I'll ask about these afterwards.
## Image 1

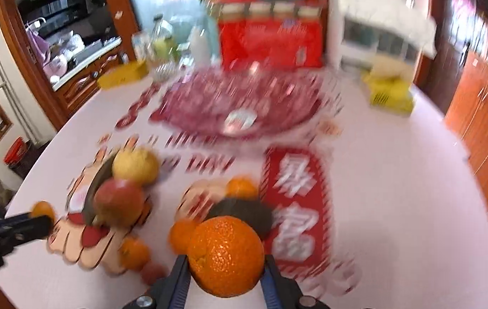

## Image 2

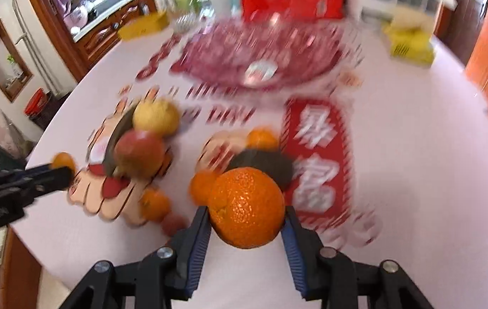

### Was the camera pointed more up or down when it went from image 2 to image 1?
up

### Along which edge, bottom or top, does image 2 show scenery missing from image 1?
bottom

